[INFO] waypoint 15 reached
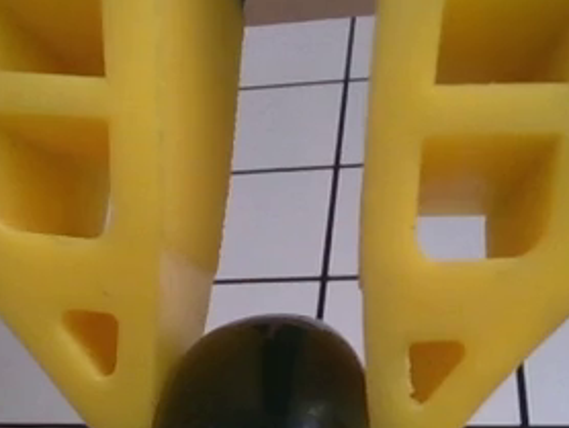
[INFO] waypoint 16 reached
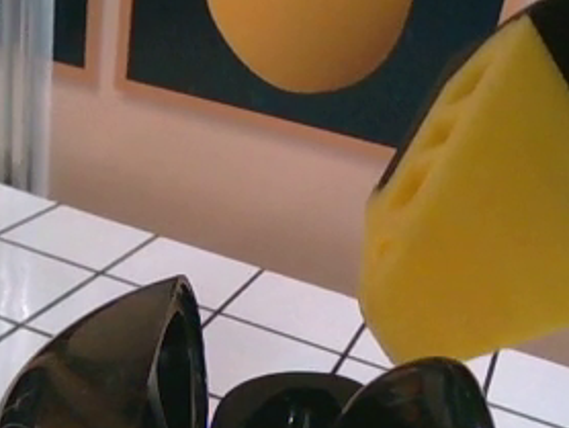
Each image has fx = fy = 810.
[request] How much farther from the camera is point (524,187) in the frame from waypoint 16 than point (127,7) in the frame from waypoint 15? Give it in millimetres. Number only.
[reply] 72
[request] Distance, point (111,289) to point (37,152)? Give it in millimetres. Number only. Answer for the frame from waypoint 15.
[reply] 16
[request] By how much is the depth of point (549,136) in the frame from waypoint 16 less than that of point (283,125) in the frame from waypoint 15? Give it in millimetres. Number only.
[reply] 432
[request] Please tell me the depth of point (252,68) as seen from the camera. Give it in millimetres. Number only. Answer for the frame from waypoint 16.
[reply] 711
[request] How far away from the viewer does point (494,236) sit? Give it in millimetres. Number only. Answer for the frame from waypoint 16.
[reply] 133
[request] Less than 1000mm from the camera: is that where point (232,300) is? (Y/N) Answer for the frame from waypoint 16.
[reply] Y
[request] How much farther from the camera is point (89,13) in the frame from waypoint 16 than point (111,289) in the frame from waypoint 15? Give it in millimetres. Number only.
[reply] 679
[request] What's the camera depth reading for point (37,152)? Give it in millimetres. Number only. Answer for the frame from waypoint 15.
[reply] 77
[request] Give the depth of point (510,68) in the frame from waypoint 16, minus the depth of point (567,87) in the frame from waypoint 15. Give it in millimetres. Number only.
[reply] 75
